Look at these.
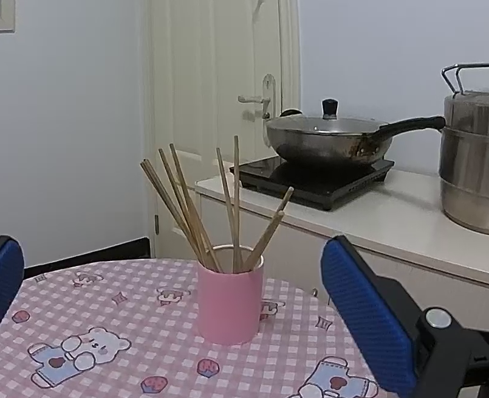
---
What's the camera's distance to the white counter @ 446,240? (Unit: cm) 57.5
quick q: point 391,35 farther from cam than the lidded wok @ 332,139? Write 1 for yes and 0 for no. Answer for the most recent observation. 1
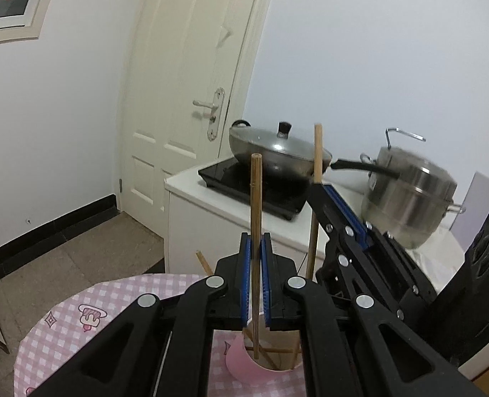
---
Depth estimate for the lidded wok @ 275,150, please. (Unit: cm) 51.0
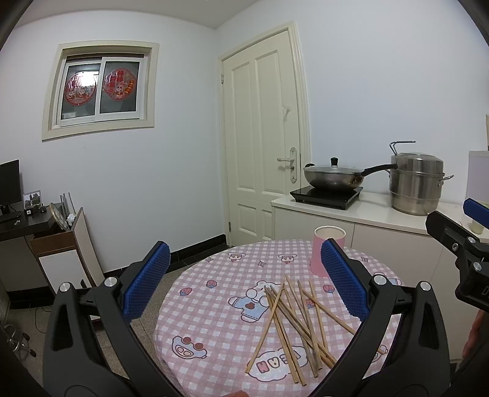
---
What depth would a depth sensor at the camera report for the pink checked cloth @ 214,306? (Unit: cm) 32.9
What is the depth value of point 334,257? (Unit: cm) 9.4
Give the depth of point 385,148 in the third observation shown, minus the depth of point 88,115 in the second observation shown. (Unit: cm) -26.2
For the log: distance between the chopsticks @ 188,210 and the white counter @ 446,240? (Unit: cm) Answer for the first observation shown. 44.0
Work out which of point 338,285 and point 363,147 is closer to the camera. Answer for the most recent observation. point 338,285
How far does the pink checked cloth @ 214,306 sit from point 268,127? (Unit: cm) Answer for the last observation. 129.7
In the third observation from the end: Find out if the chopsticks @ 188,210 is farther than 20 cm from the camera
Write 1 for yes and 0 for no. 1
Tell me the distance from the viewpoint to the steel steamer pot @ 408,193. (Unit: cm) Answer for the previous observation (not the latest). 43.7
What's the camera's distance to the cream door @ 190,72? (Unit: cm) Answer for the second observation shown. 94.0
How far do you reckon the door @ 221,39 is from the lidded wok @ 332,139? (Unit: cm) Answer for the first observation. 83.7
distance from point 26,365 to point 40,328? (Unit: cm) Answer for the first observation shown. 8.0
